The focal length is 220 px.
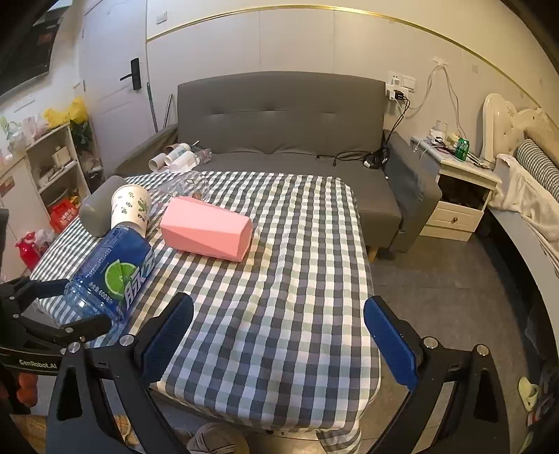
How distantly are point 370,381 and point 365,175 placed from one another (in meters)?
0.88

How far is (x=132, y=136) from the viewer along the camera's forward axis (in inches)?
50.64

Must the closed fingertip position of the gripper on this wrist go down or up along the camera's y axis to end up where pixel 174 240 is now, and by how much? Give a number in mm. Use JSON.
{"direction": "up", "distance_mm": 30}

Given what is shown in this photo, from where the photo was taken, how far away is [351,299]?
0.20 meters

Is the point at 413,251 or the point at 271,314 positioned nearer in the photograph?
the point at 271,314

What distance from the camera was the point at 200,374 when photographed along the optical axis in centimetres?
14.5

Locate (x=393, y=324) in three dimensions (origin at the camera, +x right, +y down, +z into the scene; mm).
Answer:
(48, 38, 76)

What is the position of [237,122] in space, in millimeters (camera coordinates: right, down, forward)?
(-221, -597, 1017)

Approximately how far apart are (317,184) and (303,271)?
19.5 centimetres

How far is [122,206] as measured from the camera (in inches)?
9.52

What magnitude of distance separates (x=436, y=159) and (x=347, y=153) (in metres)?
0.46

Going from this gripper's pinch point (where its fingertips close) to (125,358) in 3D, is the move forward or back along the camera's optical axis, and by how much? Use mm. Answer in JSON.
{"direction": "back", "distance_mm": 79}

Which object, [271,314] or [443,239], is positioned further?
[443,239]

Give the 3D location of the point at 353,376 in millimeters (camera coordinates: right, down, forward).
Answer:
(61, 119, 145)

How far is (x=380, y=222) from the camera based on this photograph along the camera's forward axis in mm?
721

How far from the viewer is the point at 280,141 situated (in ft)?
3.39

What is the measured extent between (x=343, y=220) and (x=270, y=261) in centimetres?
12.9

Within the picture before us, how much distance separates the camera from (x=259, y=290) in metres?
0.22

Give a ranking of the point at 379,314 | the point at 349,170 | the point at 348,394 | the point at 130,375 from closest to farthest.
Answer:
the point at 130,375
the point at 379,314
the point at 348,394
the point at 349,170

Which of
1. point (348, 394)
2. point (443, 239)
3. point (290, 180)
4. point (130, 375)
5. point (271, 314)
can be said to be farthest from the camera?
point (443, 239)

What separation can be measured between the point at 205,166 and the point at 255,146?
0.29m

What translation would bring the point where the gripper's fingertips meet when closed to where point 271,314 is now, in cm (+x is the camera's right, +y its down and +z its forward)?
(-0.9, 3.8, 6.5)

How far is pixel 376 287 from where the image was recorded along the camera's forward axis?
80.3cm

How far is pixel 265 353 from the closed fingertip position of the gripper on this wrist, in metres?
0.07

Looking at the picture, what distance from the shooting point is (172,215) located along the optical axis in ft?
0.72

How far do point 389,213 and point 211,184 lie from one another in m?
0.61

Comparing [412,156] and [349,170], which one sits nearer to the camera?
[412,156]
